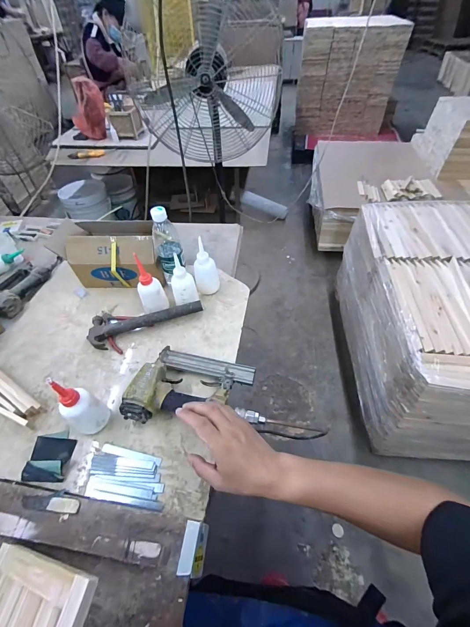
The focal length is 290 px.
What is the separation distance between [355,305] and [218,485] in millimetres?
1037

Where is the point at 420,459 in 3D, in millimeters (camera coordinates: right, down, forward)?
(723, 571, 1115)

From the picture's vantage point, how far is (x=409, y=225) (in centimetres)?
118.2

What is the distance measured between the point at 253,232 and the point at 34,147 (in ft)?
5.479

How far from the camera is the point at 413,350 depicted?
2.638ft

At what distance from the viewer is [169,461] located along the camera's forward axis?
1.696 feet

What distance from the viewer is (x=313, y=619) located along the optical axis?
0.428 m

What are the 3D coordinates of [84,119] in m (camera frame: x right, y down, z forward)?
(-0.764, -0.987, 1.451)

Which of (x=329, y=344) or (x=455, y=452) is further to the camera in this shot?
(x=329, y=344)

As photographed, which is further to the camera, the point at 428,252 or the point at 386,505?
the point at 428,252

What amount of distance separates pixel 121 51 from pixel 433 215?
88.90 inches

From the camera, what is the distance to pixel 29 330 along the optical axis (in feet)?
2.315

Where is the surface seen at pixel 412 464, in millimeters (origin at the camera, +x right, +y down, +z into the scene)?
(690, 586, 1109)

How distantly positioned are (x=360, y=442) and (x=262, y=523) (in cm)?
48.3

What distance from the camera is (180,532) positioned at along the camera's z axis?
1.452 ft

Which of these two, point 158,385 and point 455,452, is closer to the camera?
point 158,385

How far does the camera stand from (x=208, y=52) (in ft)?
2.978

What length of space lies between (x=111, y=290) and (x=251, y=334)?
2.818ft

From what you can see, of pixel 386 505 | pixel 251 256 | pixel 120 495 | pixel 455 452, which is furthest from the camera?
pixel 251 256

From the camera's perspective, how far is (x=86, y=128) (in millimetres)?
1482

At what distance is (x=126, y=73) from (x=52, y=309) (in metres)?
2.176

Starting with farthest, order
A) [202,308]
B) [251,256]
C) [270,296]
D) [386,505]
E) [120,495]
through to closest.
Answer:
[251,256]
[270,296]
[202,308]
[120,495]
[386,505]

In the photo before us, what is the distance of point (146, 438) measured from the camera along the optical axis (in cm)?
54.6
